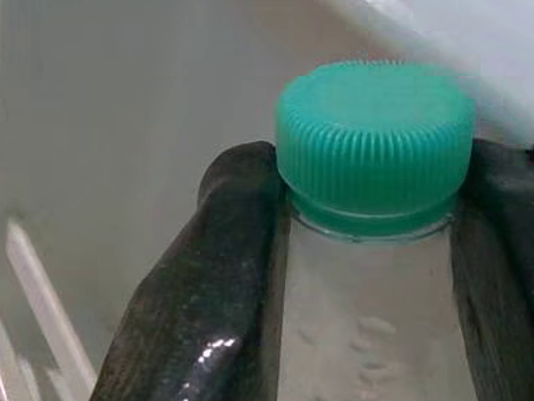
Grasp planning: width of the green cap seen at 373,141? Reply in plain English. Around 0.028 meters across.
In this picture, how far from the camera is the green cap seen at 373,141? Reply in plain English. Somewhere near 0.075 meters.
